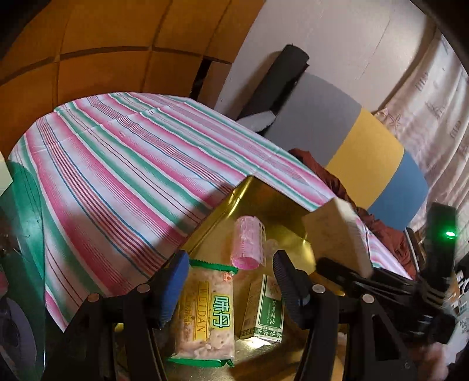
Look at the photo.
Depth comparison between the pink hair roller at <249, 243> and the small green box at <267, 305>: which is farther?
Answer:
pink hair roller
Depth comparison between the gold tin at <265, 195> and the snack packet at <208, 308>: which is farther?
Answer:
gold tin
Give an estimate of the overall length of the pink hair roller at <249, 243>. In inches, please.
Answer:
2.6
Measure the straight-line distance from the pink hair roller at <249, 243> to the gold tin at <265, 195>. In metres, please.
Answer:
0.096
